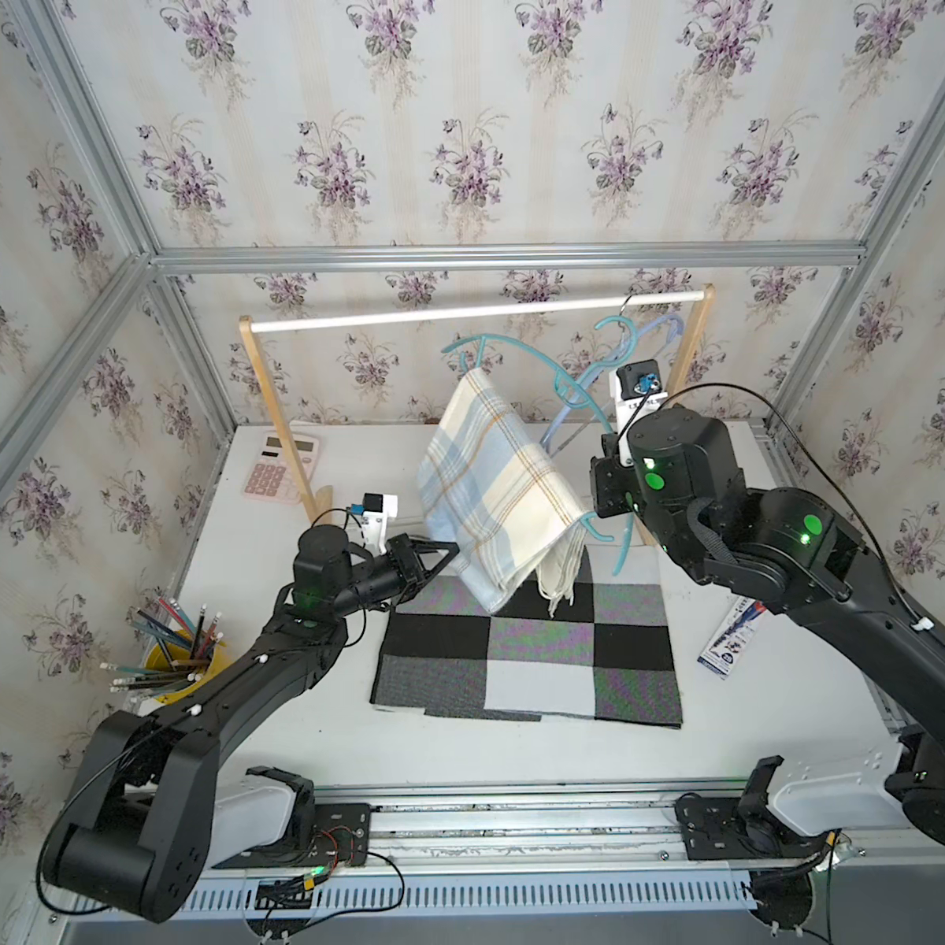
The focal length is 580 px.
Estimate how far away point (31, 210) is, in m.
0.740
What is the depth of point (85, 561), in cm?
84.1
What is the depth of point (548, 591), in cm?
78.6
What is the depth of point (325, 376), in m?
1.191
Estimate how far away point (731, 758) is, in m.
0.828
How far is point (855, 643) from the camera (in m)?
0.411
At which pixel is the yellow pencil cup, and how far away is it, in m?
(164, 649), 0.802 m
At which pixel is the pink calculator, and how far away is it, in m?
(270, 476), 1.117 m
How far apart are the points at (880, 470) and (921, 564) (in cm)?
17.7
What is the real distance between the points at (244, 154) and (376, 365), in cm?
42.2
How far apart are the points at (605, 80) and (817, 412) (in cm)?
74.6
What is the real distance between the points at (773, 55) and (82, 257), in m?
1.007
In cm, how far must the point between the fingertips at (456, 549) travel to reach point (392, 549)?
11.0
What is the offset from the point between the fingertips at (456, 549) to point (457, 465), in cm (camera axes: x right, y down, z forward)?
0.2, -11.6, -1.5
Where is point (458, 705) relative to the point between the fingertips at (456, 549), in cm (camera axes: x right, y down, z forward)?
0.1, 23.7, 4.8
